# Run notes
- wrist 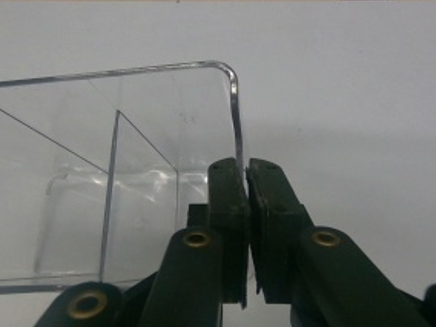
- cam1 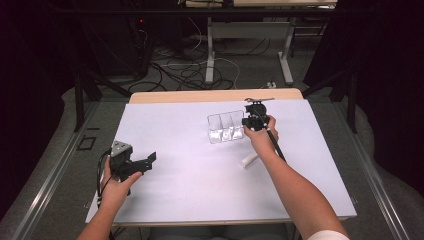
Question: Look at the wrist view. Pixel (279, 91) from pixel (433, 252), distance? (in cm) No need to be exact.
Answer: 12

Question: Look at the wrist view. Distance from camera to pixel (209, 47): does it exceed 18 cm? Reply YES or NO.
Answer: YES

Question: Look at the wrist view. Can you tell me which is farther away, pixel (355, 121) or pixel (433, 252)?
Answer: pixel (355, 121)

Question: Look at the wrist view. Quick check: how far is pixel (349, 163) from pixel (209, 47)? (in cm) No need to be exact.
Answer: 13

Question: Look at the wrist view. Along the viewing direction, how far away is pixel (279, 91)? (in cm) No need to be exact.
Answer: 22

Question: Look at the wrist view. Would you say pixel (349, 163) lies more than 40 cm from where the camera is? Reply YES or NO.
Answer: NO

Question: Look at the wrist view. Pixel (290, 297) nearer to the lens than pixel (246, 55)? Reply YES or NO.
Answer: YES

